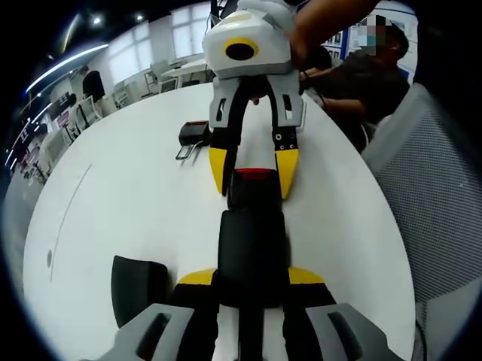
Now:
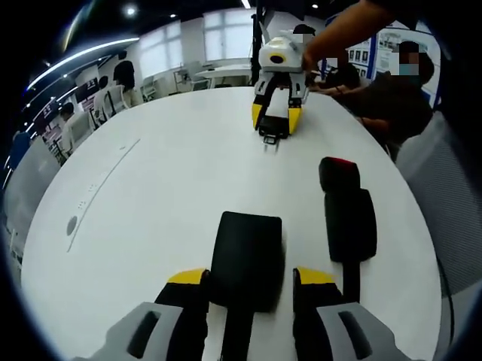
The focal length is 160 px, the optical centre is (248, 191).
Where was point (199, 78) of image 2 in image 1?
[166, 78]
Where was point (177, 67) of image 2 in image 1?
[147, 68]
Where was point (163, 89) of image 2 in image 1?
[135, 92]
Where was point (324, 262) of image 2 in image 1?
hidden
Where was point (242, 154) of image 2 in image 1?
[161, 172]
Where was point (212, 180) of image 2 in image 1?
[131, 207]
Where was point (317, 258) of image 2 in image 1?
hidden
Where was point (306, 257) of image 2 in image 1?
hidden
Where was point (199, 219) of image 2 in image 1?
[119, 248]
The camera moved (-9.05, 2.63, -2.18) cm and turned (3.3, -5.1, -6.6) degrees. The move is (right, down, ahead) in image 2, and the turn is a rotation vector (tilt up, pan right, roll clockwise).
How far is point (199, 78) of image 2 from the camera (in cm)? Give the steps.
In image 1: (166, 78)
Lens distortion: too large to triangulate
Depth ≈ 154.2 cm
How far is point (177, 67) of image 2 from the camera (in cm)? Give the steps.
In image 1: (147, 68)
Lens distortion: too large to triangulate
Depth ≈ 271.1 cm
